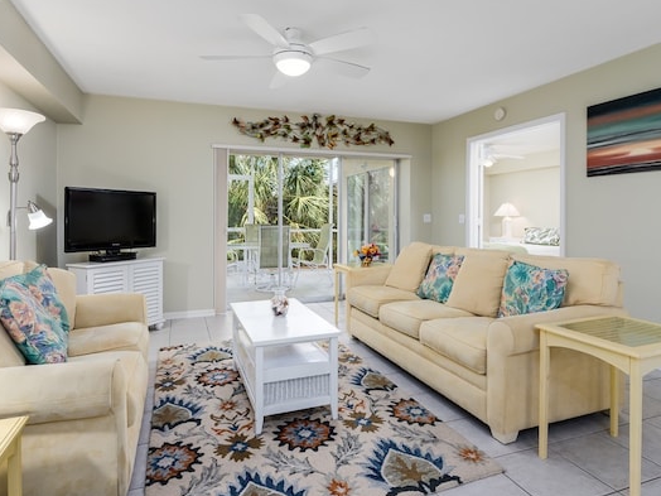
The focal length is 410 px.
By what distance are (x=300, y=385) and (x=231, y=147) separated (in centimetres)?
350

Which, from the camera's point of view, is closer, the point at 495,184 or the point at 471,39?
the point at 471,39

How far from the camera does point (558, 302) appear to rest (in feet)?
7.94

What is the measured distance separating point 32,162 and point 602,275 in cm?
452

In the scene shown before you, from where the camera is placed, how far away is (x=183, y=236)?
487 centimetres

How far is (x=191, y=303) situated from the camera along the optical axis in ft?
16.2

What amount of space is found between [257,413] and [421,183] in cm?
460

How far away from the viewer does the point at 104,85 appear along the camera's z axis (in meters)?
4.17

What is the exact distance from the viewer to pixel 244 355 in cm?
279

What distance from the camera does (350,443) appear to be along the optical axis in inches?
83.9

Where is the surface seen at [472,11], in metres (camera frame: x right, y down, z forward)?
(0.93, -1.55, 2.74)

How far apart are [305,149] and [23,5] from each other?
10.6 feet

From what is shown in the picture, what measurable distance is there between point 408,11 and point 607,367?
2.49 meters

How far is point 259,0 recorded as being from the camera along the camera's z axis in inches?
101

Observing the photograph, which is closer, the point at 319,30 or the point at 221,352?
the point at 319,30

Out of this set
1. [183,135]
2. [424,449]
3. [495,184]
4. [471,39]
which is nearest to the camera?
[424,449]

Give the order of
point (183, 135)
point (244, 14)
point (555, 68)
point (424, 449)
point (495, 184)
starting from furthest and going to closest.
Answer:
point (495, 184) > point (183, 135) > point (555, 68) > point (244, 14) > point (424, 449)

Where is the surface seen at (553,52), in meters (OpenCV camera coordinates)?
(1.83, -1.61, 3.43)

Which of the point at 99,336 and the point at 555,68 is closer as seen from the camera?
the point at 99,336

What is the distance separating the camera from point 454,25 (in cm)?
293

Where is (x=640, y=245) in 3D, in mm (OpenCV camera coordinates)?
(2523, -19, 3378)

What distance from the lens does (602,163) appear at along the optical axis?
3.64 meters

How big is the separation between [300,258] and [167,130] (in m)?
3.09
